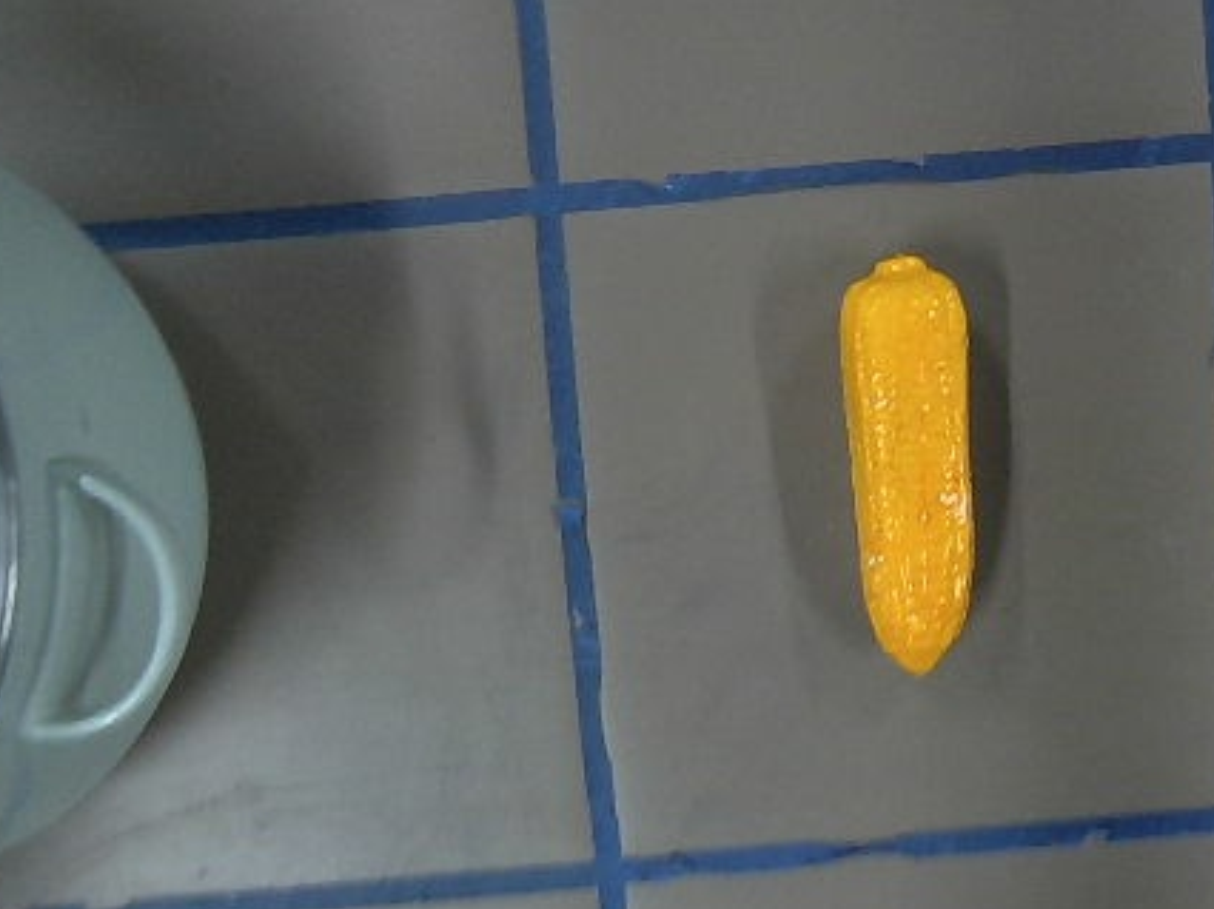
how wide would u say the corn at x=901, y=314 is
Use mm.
Approximately 38mm.
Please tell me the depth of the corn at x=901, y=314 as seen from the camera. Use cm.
Looks like 42.6cm.
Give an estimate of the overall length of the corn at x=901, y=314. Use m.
close to 0.140m
